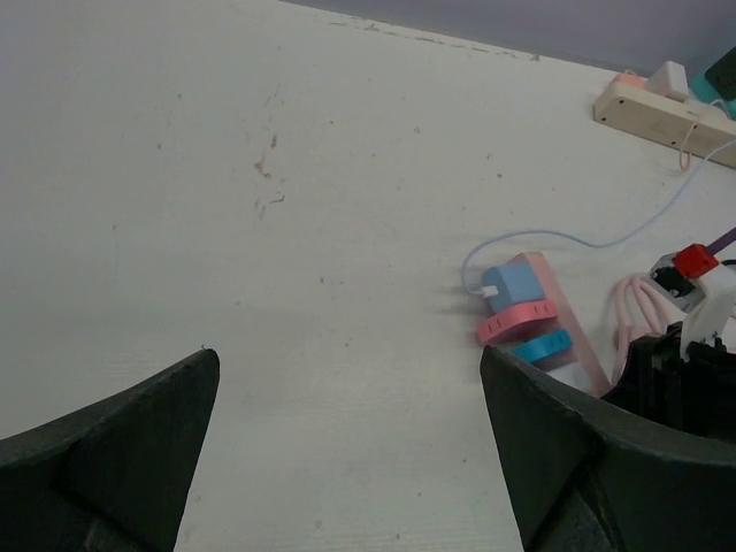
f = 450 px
As seen in the photo, from the round pink plug at [518, 323] the gripper is off to the left.
Horizontal direction the pale blue plug at [510, 283] must be moved in the image to align with the gripper: left.
